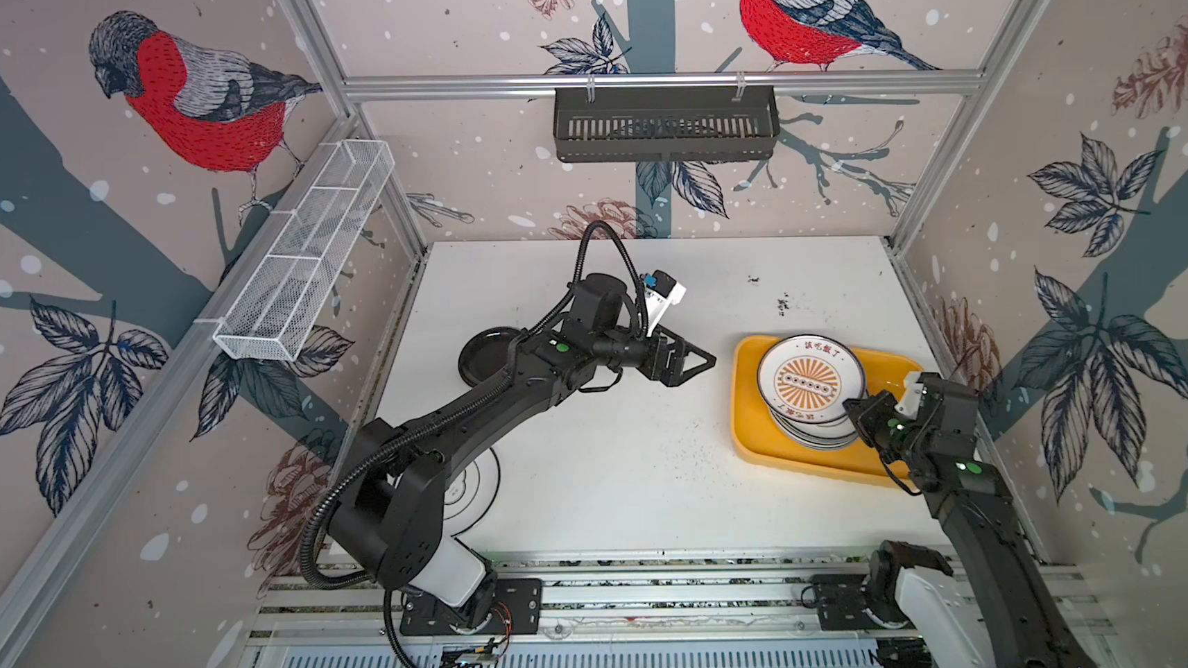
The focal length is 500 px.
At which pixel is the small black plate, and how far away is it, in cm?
(476, 351), 102.0 cm
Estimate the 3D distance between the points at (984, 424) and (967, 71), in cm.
67.1
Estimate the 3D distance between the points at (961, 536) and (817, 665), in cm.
32.3
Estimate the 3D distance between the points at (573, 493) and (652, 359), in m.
0.317
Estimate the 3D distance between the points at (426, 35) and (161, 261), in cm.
54.2
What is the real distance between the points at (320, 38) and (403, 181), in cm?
33.0
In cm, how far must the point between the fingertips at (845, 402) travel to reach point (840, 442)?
7.3
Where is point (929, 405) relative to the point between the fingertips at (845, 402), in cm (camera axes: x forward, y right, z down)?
-19.4, 2.6, -4.1
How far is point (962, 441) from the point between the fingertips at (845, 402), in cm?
22.6
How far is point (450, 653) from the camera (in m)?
0.721
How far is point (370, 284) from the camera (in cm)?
116.2
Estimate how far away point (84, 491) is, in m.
0.500
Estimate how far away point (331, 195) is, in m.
0.881
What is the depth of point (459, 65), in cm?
92.1
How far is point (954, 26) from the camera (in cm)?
89.2
